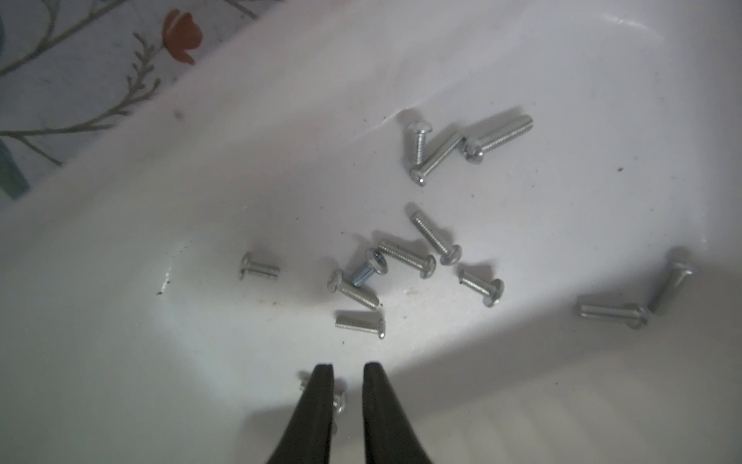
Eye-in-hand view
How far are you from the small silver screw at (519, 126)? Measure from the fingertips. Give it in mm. 102
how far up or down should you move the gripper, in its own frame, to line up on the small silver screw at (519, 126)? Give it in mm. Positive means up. 77
